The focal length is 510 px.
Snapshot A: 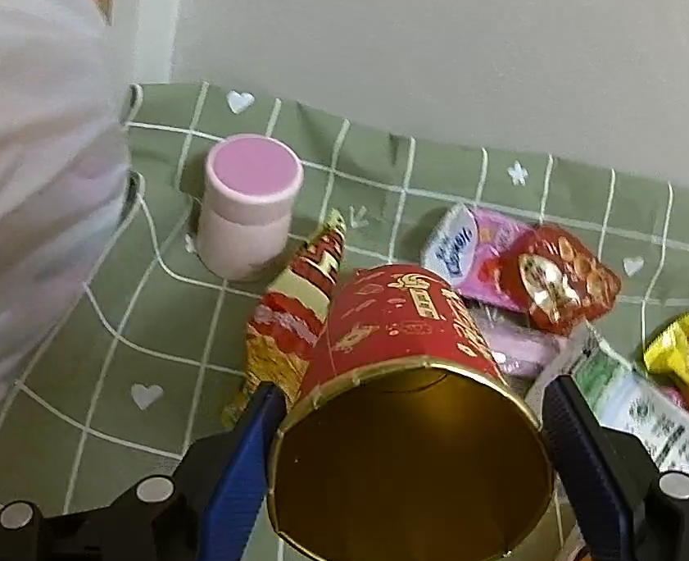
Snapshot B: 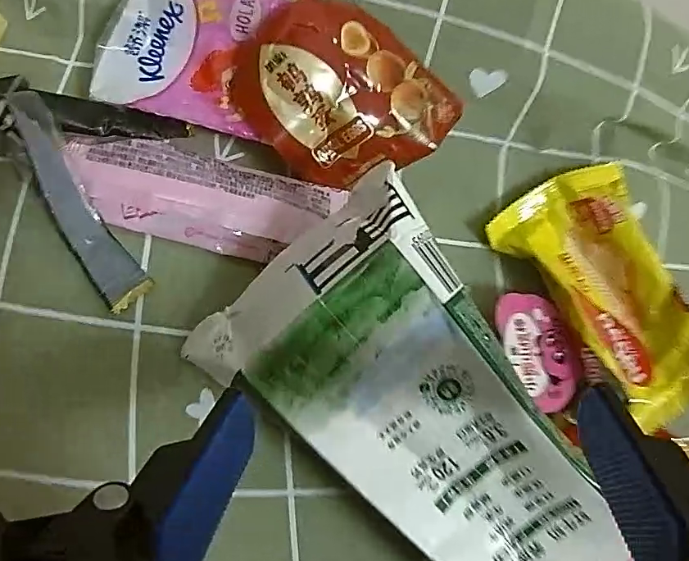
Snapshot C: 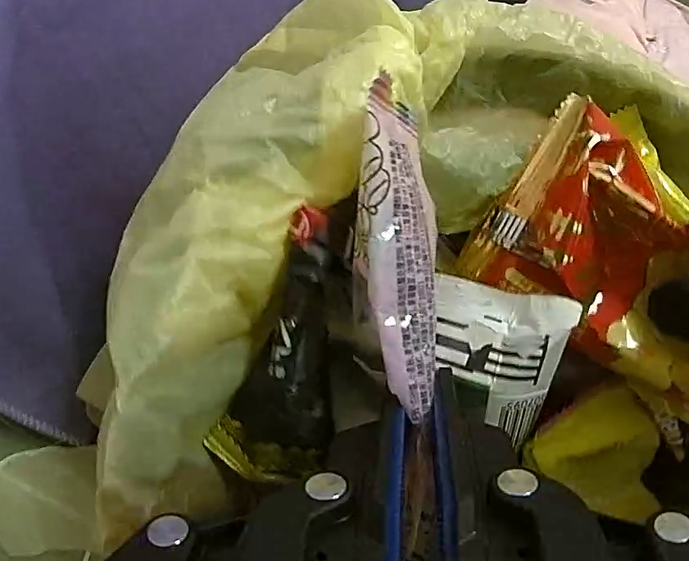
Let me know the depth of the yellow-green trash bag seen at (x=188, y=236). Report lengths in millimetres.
98
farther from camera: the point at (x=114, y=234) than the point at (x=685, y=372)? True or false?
true
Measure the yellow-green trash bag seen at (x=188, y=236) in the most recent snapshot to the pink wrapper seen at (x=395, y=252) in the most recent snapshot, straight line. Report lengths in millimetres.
42
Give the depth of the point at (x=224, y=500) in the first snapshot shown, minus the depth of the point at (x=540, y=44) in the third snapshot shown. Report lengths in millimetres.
-47
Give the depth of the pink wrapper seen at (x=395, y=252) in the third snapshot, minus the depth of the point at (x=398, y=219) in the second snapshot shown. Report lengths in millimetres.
-39
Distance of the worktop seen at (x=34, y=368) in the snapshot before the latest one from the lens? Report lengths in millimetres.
132
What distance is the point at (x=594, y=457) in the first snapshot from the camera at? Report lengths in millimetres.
80
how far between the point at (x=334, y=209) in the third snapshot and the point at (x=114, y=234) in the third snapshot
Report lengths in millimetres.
125
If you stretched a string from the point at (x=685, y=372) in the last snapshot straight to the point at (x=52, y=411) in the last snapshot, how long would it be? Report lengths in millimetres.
238
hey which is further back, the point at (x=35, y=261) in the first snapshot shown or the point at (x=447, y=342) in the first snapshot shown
point at (x=35, y=261) in the first snapshot shown
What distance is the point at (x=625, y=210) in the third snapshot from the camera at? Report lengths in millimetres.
112
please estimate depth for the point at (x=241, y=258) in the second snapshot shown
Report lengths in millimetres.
175
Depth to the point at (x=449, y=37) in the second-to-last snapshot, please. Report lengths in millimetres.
189
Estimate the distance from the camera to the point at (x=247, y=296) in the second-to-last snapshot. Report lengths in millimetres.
154
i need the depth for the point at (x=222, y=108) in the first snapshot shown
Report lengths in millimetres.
285
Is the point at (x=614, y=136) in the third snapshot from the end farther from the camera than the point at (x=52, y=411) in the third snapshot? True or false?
true
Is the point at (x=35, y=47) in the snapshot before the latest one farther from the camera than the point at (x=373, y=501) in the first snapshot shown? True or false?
true
